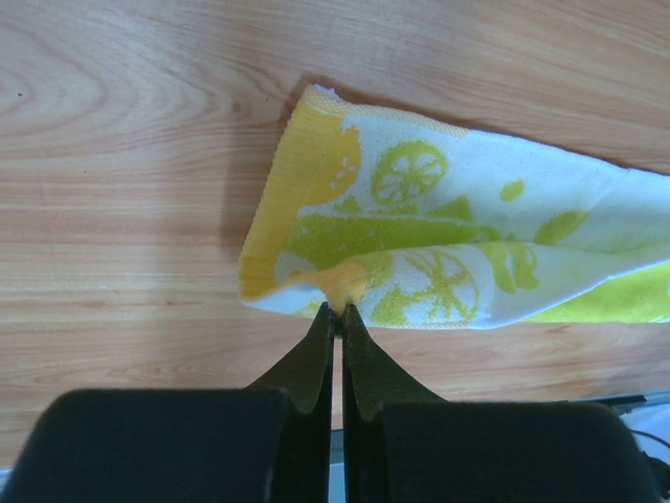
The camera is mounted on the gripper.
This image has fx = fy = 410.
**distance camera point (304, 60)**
5.7in.

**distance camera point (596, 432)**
1.2in.

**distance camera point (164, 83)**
5.5in.

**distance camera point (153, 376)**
11.5in.

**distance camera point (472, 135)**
7.3in.

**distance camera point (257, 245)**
8.2in.

